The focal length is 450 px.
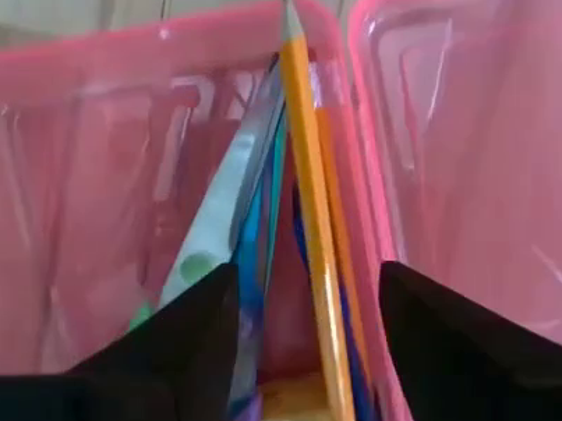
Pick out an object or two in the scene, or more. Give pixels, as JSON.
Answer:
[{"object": "yellow pencil", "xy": [308, 216]}, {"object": "blue pen", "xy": [271, 209]}, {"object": "orange pencil", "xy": [336, 230]}]

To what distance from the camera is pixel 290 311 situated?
163 mm

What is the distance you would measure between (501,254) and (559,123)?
5.3cm

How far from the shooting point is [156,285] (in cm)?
16.5

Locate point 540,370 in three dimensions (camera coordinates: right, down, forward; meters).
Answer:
(0.033, 0.020, 0.058)

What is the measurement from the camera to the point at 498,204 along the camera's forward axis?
0.168 metres

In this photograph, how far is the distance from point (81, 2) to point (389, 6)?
0.358ft

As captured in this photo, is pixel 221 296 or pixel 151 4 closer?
pixel 221 296

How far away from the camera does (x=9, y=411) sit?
3.4 cm

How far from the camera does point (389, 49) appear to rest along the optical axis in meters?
0.161

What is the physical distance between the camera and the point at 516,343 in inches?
2.59

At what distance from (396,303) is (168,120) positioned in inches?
4.18

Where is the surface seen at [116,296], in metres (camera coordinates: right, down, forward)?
(-0.060, 0.031, 0.165)

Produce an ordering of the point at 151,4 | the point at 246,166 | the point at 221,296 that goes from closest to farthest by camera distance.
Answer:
1. the point at 221,296
2. the point at 246,166
3. the point at 151,4

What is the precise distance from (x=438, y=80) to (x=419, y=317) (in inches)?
4.28

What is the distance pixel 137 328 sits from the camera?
71mm

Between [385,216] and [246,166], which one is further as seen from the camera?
[385,216]

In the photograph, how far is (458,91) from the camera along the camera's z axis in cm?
16.3
